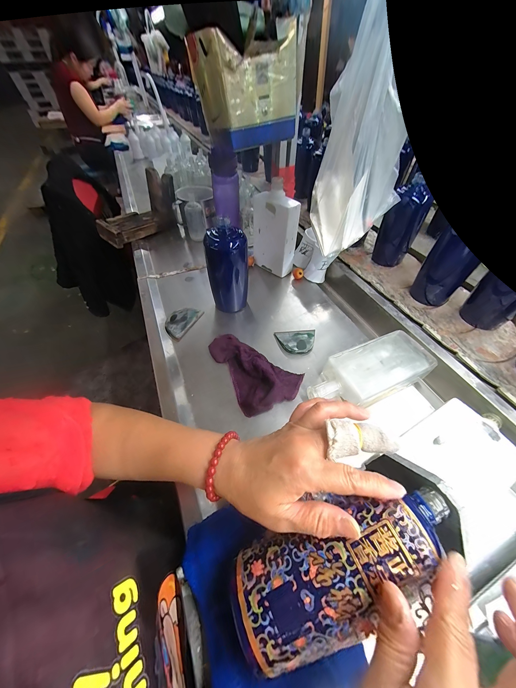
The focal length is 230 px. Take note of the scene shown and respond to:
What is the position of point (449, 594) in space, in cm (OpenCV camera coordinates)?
(12.1, 15.8, 14.7)

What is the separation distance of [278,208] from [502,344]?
1.695ft

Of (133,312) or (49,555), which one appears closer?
(49,555)

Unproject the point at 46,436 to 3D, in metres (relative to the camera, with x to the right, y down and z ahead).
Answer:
(-0.189, 0.083, 0.209)

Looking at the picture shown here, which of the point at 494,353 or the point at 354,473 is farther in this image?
the point at 494,353

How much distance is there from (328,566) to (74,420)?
0.27 m

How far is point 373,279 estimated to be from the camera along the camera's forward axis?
1.822ft

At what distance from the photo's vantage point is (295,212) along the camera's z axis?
0.50 meters

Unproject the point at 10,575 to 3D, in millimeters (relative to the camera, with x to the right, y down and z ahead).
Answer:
(-148, 139, 140)

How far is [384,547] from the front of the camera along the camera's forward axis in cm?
17.0

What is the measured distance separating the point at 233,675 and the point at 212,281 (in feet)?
1.71

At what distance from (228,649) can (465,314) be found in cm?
62.9

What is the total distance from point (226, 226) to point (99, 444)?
37.1cm

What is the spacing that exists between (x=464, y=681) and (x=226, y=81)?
0.65 m

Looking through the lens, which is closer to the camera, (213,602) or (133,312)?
(213,602)

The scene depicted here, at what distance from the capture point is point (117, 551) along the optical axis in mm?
199

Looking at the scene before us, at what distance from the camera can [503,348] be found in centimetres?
43.6

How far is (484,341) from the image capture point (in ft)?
1.47

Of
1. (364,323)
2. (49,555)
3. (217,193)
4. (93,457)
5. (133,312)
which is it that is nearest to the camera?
(49,555)

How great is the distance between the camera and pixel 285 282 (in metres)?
0.62

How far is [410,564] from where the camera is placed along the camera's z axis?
6.47 inches

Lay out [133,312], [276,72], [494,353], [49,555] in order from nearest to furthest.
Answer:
1. [49,555]
2. [276,72]
3. [494,353]
4. [133,312]

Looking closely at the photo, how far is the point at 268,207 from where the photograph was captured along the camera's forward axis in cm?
51.7
